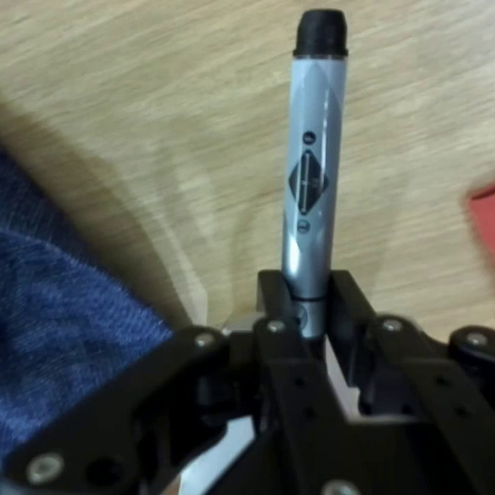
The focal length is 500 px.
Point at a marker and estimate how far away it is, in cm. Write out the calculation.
Pixel: (322, 52)
Opposite edges: (287, 171), (337, 175)
Size in the image = √((337 − 287)² + (175 − 171)²) = 50 px
Physical size ≈ 1.5 cm
Distance = focal length × physical size ÷ size in the image = 500 × 1.5 ÷ 50 = 15.0 cm
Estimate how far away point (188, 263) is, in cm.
28.1
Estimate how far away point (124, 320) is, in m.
0.279
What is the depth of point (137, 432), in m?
0.093
